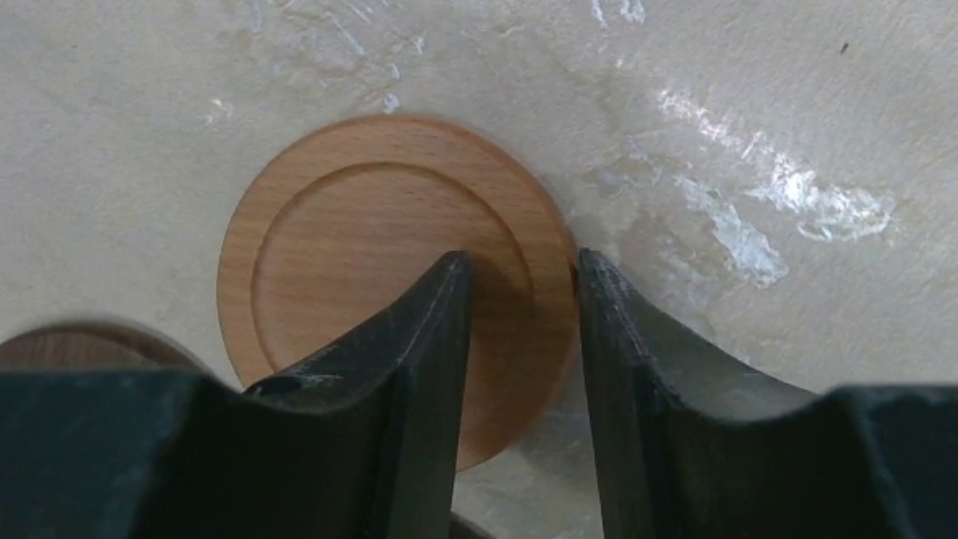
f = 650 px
- fingertip approach distance the wooden coaster seen at column 372, row 197: 0.015 m.
- the wooden coaster seen at column 372, row 197 sideways distance from gripper: 0.036 m to the left.
